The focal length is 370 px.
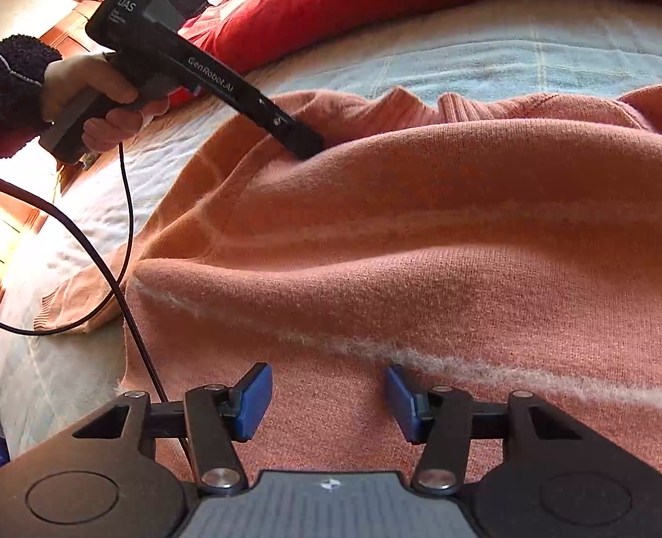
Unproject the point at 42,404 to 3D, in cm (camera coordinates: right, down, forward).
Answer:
(-36.1, 16.2, 32.5)

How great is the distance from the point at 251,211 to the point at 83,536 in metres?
0.219

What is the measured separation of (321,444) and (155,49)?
240 mm

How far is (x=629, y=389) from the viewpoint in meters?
0.091

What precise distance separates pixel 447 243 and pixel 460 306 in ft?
0.092

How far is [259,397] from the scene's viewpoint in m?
0.112

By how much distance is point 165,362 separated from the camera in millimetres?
210

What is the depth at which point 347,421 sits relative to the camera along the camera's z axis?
0.135 metres

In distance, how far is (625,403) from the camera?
0.090 metres

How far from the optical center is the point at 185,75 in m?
0.193

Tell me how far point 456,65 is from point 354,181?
16.9cm

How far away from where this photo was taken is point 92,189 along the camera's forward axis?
0.695 metres

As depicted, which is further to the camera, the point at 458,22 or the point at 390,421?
the point at 458,22

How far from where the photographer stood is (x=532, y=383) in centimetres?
11.3

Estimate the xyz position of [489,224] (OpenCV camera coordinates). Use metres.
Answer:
(0.066, -0.019, 0.143)

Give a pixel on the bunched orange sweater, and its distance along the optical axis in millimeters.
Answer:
[441,265], 147 millimeters

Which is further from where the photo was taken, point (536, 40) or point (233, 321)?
point (536, 40)

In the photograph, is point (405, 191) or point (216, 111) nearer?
point (405, 191)
